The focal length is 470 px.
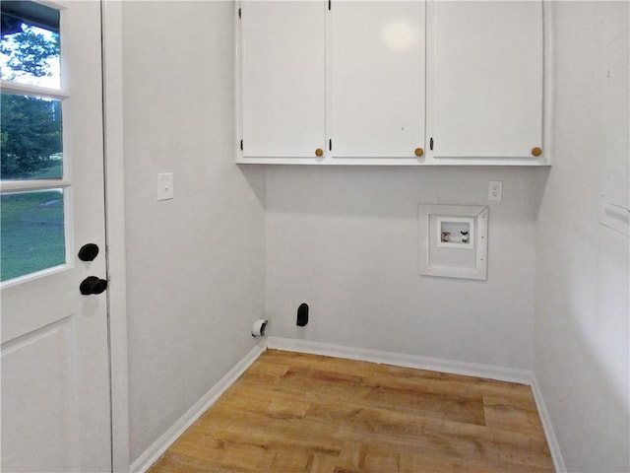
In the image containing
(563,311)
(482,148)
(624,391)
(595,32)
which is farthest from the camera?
(482,148)

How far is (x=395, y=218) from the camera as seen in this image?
2.75 meters

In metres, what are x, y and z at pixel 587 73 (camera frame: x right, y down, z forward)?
(0.91, -0.55, 1.57)

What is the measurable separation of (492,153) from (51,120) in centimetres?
181

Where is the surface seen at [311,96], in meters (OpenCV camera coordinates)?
(-0.02, -0.73, 2.44)

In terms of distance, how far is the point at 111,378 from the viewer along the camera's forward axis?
5.53 ft

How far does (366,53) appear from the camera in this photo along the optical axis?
7.64 feet

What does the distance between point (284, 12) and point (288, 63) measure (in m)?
0.26

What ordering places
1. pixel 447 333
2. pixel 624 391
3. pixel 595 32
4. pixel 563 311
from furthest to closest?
pixel 447 333 → pixel 563 311 → pixel 595 32 → pixel 624 391

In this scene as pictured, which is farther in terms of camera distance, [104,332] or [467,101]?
[467,101]

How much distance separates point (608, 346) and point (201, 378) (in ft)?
5.79

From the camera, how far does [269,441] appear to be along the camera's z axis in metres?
2.07

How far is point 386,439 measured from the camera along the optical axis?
209 centimetres

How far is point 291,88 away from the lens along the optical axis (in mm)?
2461

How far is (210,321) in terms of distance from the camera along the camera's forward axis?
2.39m

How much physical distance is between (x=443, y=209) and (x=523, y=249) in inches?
18.7

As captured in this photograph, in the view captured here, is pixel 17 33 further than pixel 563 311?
No

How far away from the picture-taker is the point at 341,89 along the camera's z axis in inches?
94.0

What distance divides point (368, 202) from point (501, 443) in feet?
4.66

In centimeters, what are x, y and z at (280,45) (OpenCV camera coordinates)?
(-18, -100, 246)

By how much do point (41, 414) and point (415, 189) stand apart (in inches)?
81.2

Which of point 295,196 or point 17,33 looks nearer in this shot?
point 17,33

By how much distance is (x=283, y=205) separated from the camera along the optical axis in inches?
116
